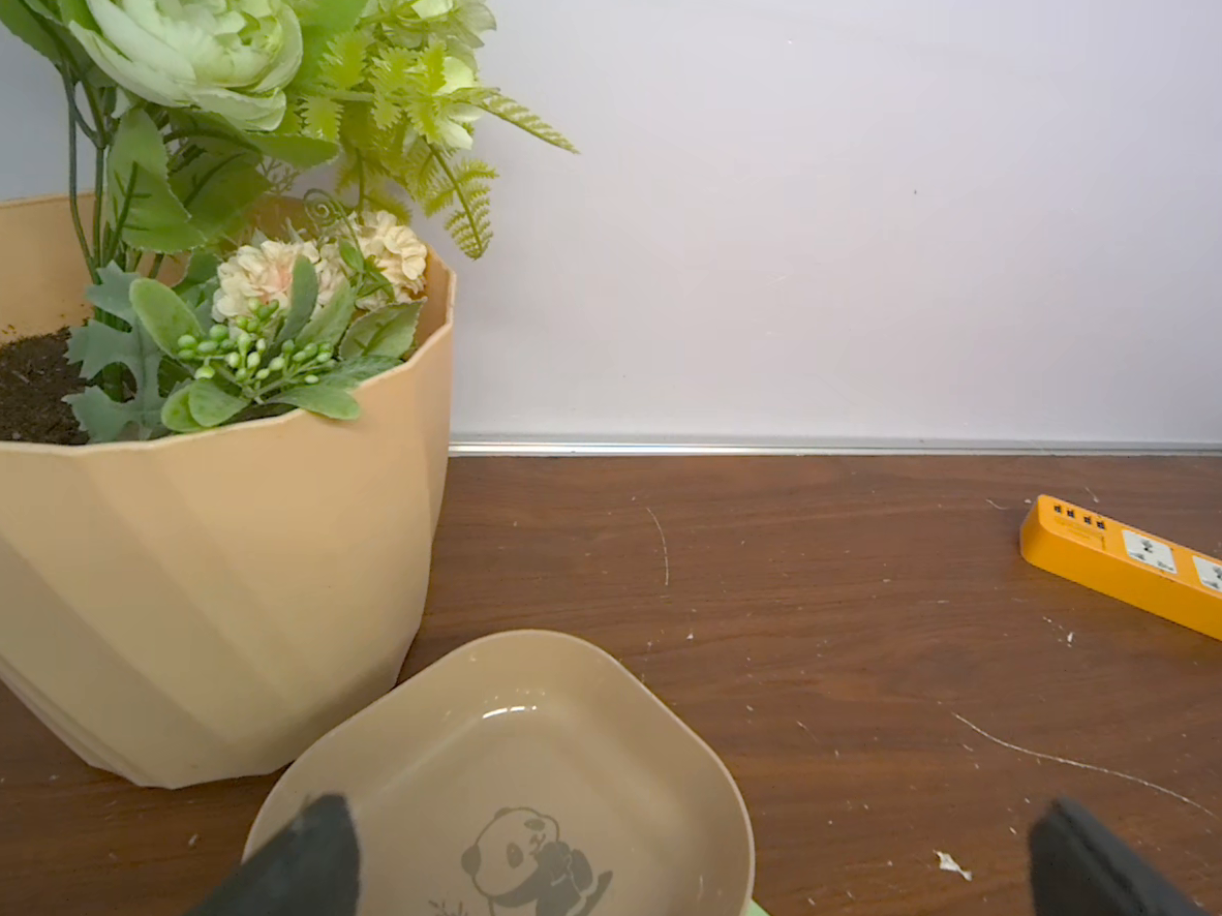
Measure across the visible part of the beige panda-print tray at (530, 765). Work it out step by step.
Actual span ≈ 16.2 cm
Edge pixels: (262, 807), (745, 807)
Apparent span = 745 − 262 = 483 px
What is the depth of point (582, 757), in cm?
28.2
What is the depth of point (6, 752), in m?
0.287
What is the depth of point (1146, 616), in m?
0.497
